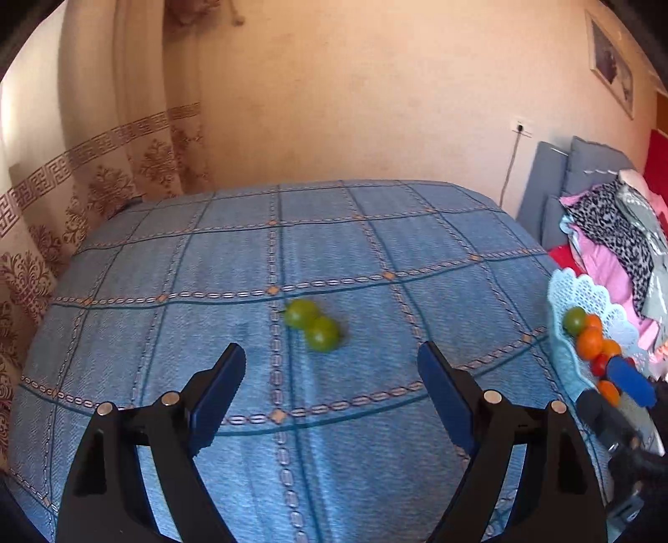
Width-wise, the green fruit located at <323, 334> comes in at 0.028 m.
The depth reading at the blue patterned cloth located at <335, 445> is 0.152 m.
